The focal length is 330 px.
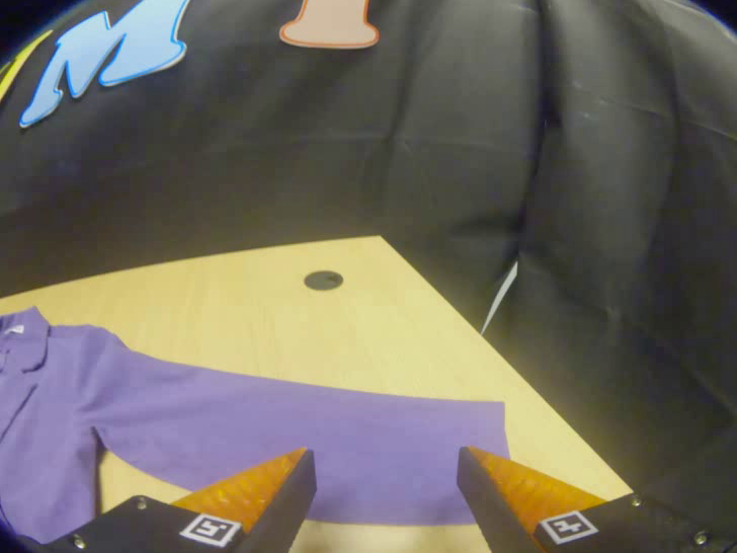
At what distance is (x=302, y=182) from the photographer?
0.517 metres

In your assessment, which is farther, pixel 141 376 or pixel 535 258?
pixel 535 258

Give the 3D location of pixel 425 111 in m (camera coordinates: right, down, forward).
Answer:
(0.093, -0.326, 0.494)

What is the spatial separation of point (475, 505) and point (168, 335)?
0.357m

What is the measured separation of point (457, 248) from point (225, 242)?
1.429ft

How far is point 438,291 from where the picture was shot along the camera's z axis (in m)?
0.678

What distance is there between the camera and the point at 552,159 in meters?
0.481

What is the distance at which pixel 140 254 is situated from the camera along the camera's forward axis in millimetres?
472

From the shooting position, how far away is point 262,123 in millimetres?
435

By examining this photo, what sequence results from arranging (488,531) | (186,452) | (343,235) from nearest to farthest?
(488,531)
(186,452)
(343,235)

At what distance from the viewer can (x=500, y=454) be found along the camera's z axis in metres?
0.207

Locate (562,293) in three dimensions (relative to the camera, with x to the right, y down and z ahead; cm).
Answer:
(32.9, 2.6, 48.5)

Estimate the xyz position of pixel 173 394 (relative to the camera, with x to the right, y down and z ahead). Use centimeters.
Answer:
(-18.6, 11.9, 24.8)

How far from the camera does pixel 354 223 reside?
0.595 m

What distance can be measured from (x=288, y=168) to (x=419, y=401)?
0.434 meters

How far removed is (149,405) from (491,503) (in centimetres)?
29.4

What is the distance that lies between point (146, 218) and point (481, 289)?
672mm

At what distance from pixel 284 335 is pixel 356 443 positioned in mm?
159

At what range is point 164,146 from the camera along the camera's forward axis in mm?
393

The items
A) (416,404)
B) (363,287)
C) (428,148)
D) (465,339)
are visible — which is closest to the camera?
(416,404)

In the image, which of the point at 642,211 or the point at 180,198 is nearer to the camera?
the point at 642,211

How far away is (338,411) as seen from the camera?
25.0 cm
